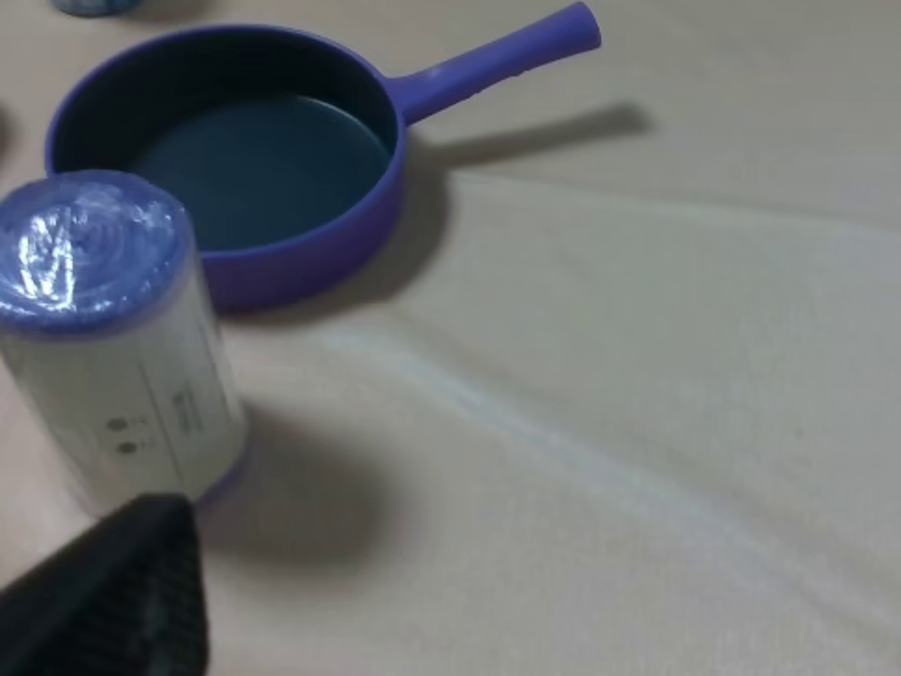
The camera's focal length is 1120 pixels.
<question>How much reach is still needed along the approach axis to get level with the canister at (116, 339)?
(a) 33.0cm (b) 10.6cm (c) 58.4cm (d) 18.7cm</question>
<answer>(d) 18.7cm</answer>
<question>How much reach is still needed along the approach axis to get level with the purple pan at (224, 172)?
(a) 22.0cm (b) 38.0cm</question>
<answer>(b) 38.0cm</answer>
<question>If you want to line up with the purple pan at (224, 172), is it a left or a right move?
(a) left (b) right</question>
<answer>(a) left</answer>
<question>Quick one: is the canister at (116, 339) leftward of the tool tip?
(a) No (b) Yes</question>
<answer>(b) Yes</answer>
